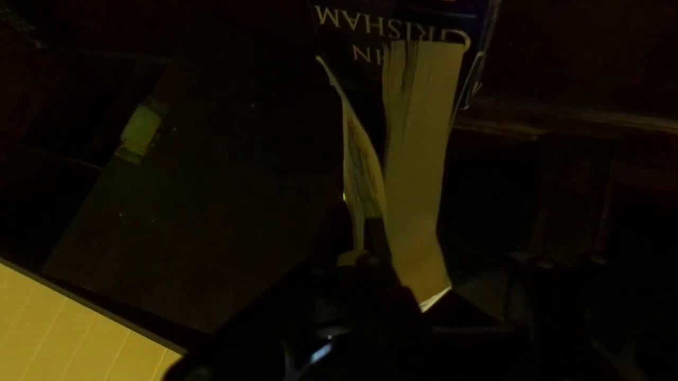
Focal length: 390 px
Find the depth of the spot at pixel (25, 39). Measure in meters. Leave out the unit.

0.458

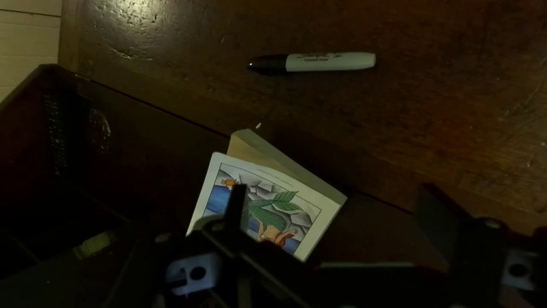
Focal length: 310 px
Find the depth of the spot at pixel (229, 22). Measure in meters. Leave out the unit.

0.377

